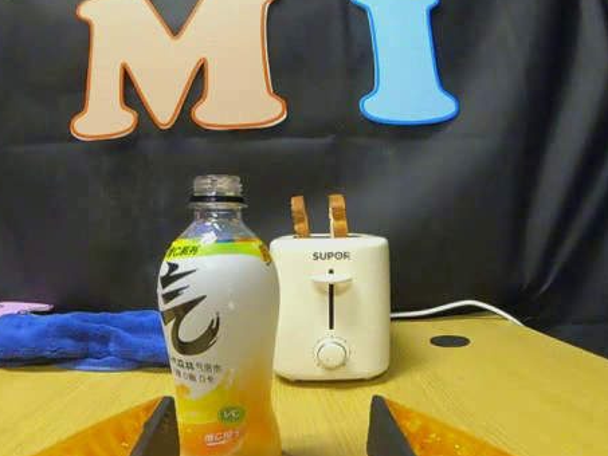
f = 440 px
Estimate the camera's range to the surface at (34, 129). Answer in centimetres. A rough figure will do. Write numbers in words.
Seventy-six centimetres
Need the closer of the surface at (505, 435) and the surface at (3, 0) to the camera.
The surface at (505, 435)
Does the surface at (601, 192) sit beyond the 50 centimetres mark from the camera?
Yes
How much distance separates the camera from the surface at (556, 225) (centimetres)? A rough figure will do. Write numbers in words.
Eighty-one centimetres
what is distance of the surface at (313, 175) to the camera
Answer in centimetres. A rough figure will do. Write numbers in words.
Eighty centimetres
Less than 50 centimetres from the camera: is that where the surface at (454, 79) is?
No
